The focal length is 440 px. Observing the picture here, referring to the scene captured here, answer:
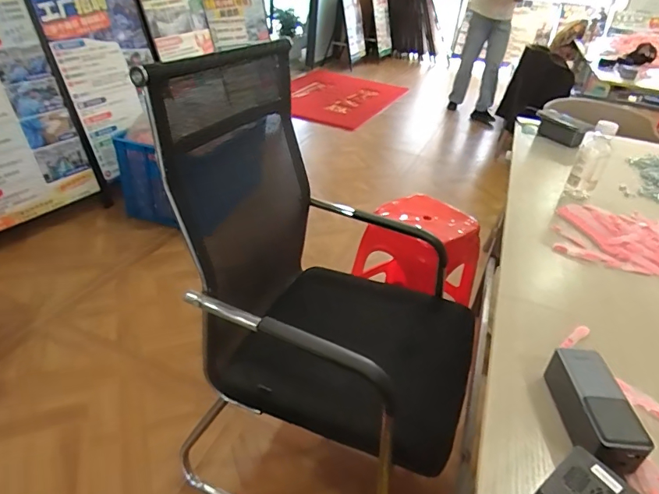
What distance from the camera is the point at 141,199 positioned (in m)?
2.057

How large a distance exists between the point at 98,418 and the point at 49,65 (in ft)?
5.105

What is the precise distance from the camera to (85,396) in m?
1.333

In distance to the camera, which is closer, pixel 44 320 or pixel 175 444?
pixel 175 444

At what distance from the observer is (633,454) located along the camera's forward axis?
43.4 centimetres

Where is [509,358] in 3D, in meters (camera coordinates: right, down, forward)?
(0.235, 0.145, 0.578)

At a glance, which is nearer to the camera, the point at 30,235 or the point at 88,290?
the point at 88,290

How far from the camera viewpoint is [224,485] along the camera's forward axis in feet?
3.619

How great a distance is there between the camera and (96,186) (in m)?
2.083

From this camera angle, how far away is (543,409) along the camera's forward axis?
1.747 ft

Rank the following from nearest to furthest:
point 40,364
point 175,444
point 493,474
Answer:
point 493,474
point 175,444
point 40,364

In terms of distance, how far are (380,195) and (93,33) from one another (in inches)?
64.26

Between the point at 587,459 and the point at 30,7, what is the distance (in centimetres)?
240.4

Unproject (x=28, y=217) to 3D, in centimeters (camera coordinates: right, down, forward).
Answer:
(-128.1, -12.4, 189.1)

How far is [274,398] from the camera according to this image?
2.838 ft

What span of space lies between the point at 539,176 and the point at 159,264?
1.421 meters

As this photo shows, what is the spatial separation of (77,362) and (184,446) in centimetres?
56.3

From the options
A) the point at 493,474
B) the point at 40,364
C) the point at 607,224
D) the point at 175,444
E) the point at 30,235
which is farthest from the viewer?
the point at 30,235

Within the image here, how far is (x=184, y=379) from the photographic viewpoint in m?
1.340

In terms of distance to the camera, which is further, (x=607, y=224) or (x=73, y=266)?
(x=73, y=266)

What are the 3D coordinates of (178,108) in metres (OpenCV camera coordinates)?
(-0.264, -0.241, 0.774)

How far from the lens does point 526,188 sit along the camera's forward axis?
41.25 inches

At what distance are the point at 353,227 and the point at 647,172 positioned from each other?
1.230 meters
